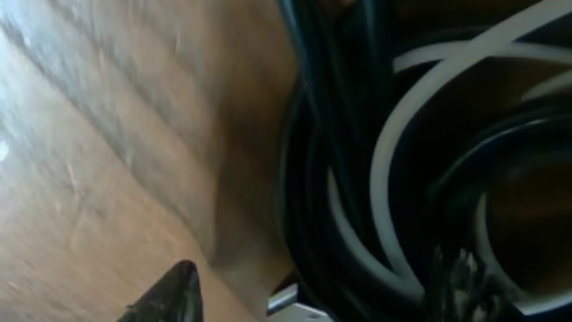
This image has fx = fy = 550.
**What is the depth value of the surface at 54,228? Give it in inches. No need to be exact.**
4 in

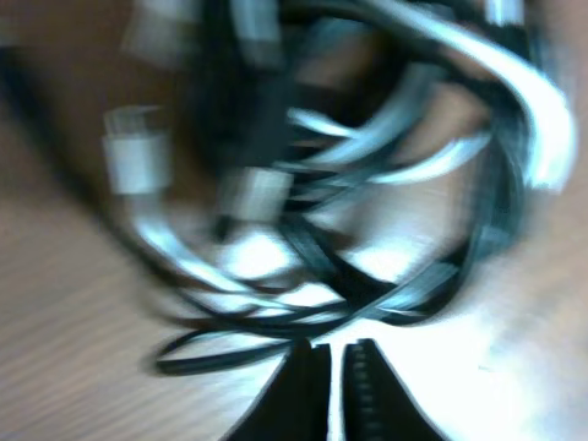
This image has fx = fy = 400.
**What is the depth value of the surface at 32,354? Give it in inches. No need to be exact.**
6 in

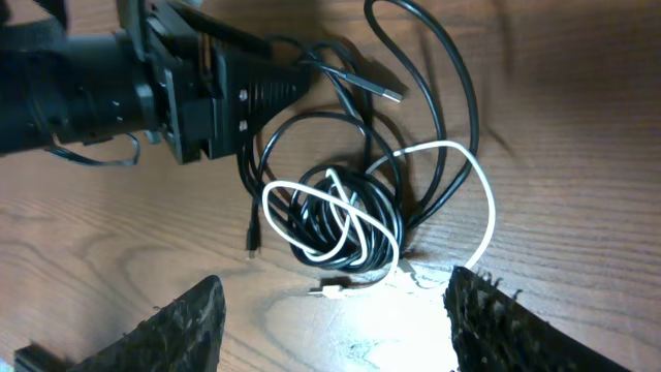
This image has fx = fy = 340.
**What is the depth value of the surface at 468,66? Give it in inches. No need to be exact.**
8 in

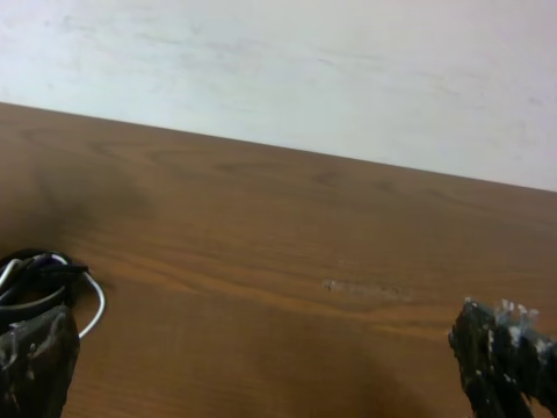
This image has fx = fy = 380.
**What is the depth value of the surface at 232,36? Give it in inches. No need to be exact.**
20 in

